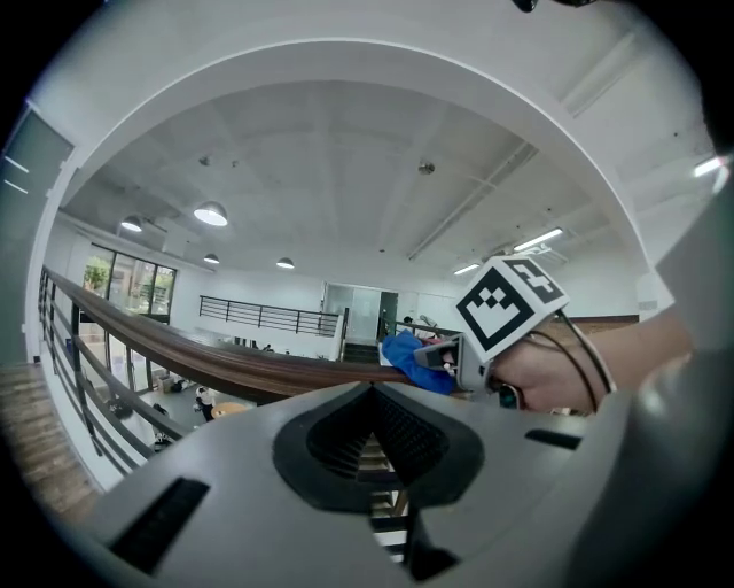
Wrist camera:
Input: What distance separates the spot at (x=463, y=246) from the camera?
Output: around 4.781 meters
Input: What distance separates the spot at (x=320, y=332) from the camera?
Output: around 6.349 meters
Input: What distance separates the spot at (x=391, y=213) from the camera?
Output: around 4.006 meters
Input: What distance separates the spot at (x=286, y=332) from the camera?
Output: around 5.951 meters
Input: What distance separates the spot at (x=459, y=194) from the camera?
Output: around 2.934 meters
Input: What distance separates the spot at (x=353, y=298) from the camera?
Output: around 8.087 meters
